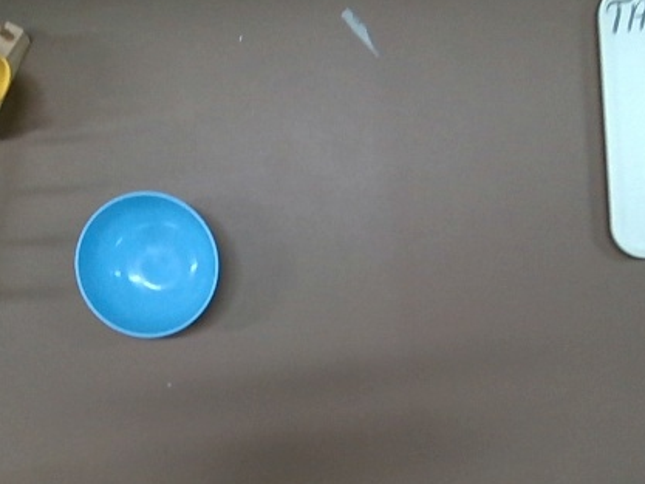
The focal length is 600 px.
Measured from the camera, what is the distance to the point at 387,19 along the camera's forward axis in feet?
1.971

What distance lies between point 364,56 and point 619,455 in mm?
471

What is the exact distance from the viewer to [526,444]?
23.54 inches

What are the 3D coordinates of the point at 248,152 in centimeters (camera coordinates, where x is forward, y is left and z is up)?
(59.8, 7.4, 8.7)

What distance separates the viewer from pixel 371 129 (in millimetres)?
600

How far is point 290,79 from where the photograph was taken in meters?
0.599

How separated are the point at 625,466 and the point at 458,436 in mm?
171

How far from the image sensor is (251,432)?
23.40 inches

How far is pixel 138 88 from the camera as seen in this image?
0.597 metres

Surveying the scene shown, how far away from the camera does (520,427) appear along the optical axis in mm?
598

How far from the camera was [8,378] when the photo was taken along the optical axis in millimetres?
592

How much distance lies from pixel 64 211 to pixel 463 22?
43.3 centimetres

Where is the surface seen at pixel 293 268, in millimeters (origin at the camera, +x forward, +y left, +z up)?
(597, 30, -27)

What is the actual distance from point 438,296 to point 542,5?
0.966ft

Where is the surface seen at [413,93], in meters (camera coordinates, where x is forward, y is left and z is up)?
(0.600, -0.087, 0.143)

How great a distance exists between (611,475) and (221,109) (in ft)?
1.759

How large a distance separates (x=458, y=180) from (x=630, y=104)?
17.8 cm

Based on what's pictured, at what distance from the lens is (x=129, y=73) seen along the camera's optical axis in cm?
59.7
